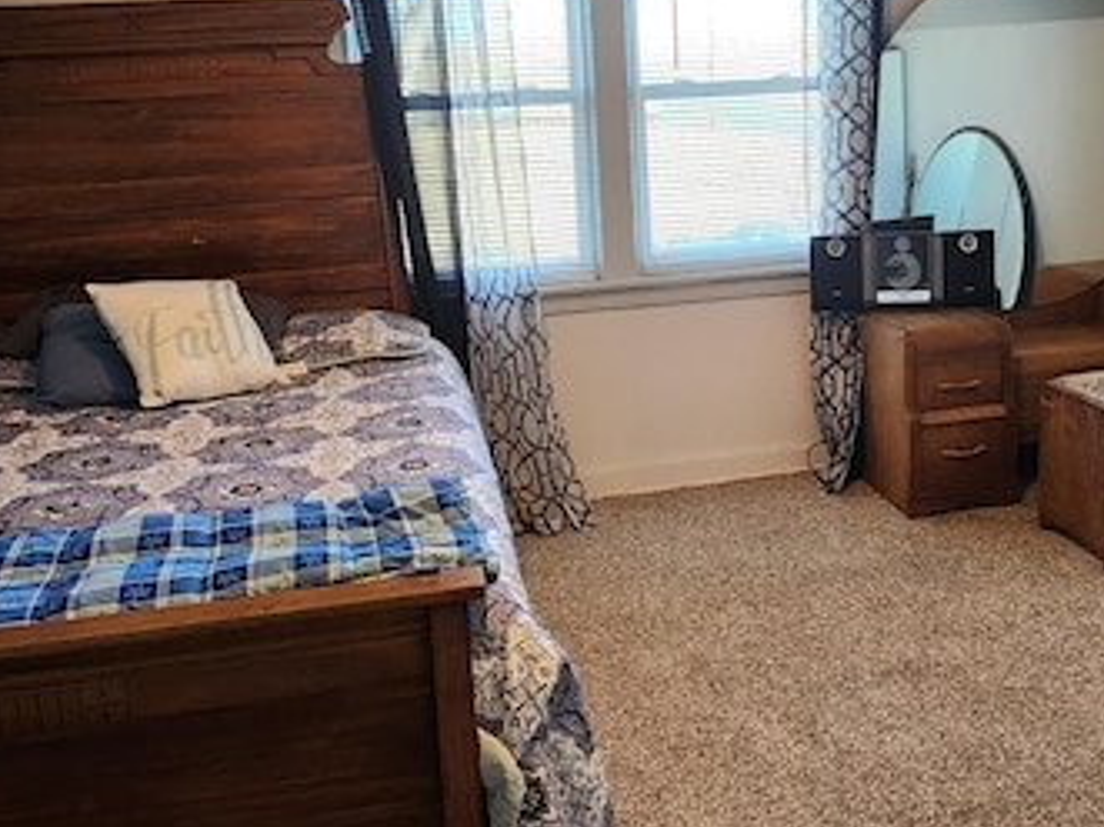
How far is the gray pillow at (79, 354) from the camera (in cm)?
280.1
